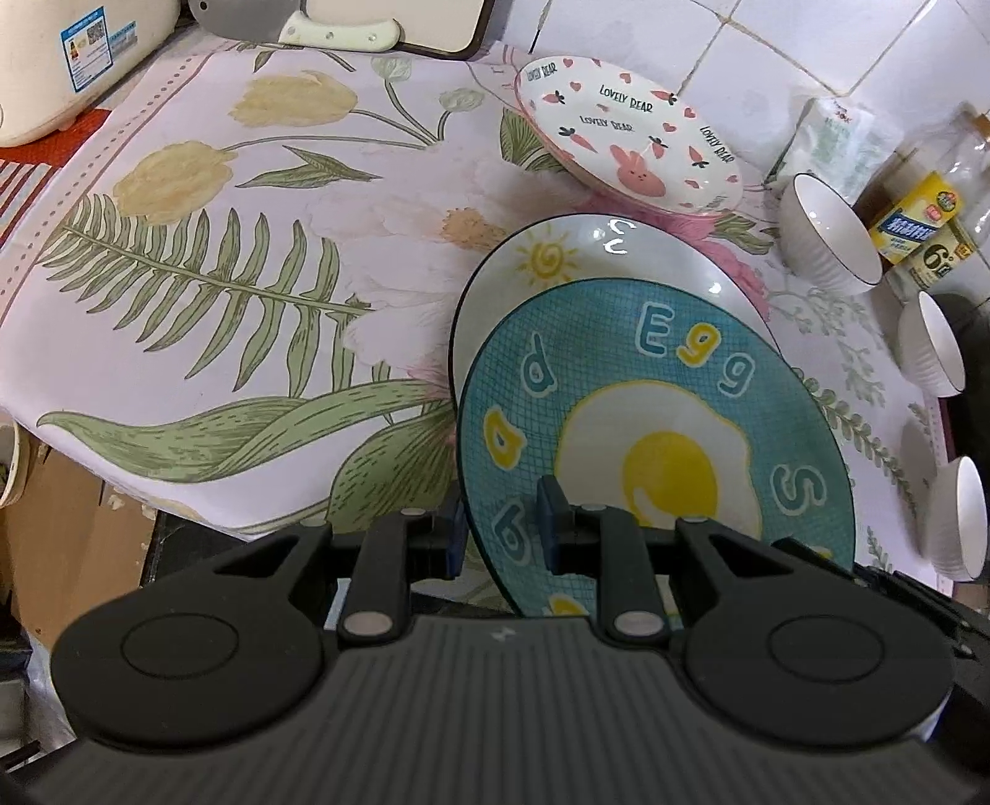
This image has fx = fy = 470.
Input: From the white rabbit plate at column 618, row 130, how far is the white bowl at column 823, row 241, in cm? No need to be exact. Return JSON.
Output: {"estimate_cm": 19}
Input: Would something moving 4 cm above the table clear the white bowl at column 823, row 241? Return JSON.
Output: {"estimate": false}
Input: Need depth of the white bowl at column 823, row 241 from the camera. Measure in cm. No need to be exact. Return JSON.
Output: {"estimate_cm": 28}
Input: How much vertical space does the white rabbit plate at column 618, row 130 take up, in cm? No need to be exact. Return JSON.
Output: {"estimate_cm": 3}
